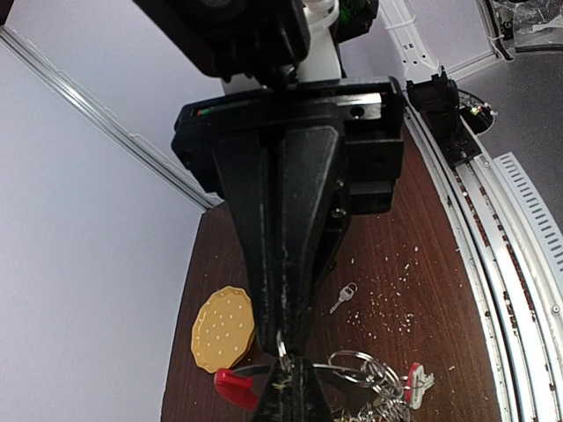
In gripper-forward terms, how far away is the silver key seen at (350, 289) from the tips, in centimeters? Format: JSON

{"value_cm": 32.5}

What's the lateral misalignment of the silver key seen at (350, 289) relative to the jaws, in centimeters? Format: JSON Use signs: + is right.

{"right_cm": 9.5}

